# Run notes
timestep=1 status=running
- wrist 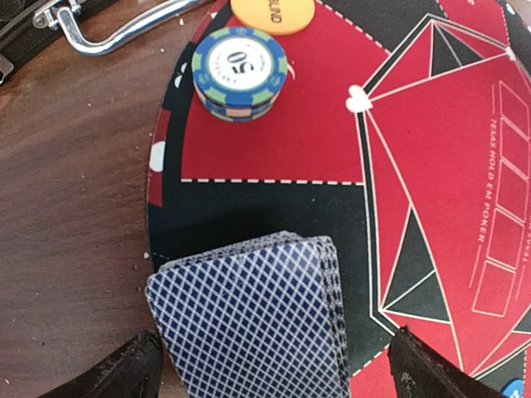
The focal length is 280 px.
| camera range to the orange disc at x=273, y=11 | 12.8 centimeters |
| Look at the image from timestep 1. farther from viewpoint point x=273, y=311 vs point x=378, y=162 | Point x=378, y=162 |
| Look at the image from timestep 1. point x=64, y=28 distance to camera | 9.5 centimeters |
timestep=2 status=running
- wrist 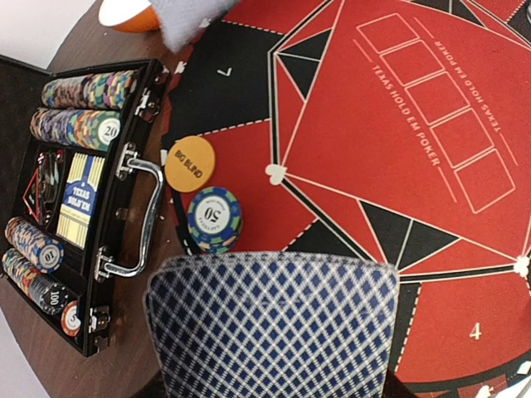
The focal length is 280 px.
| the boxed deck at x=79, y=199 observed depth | 23.1 centimeters |
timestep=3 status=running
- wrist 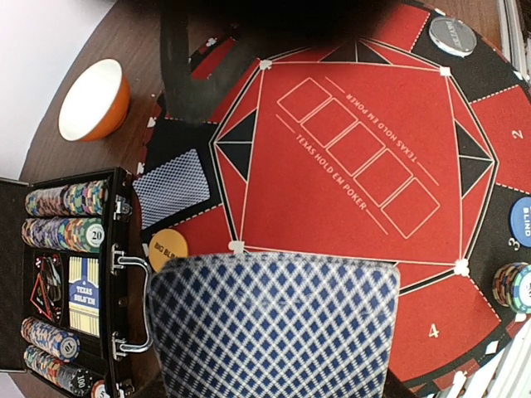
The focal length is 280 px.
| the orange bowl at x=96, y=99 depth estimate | 31.4 centimeters |
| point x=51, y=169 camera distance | 35.2 centimeters |
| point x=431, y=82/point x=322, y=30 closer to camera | Point x=431, y=82 |
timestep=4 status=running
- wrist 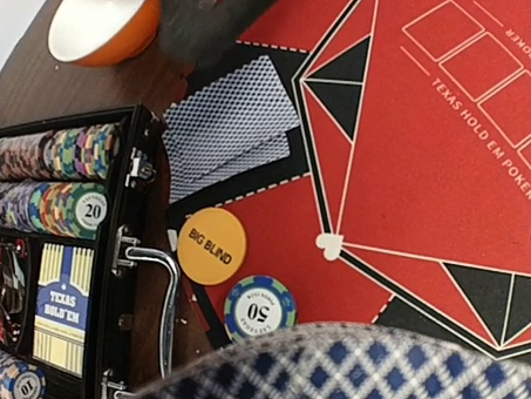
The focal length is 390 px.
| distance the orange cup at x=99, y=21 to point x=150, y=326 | 24.2 centimeters |
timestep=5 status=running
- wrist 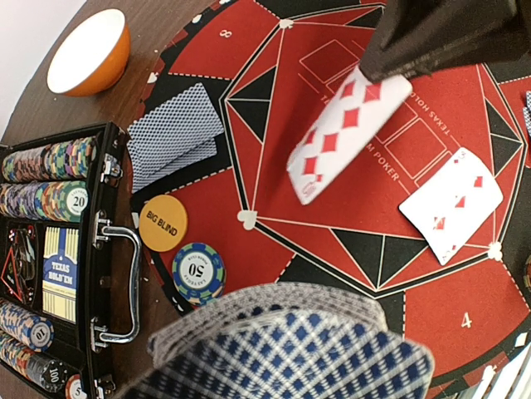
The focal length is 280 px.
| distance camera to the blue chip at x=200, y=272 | 18.9 centimeters |
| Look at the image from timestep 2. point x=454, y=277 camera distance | 16.6 centimeters |
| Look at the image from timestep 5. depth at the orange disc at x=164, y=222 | 22.2 centimeters |
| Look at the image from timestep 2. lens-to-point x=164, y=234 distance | 22.8 centimeters |
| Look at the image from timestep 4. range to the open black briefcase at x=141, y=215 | 26.6 centimeters |
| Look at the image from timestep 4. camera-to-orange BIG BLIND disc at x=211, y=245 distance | 24.2 centimeters |
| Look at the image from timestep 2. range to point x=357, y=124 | 19.6 centimeters |
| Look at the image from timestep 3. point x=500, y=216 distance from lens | 20.3 centimeters |
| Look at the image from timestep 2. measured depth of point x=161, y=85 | 24.0 centimeters |
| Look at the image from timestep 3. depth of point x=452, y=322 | 19.8 centimeters |
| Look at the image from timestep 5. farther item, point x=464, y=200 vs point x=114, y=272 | Point x=114, y=272 |
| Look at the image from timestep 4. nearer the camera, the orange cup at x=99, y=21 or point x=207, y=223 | Point x=207, y=223 |
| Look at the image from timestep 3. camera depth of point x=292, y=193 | 25.3 centimeters |
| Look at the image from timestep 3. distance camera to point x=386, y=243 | 22.6 centimeters |
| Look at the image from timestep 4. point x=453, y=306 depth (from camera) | 18.8 centimeters |
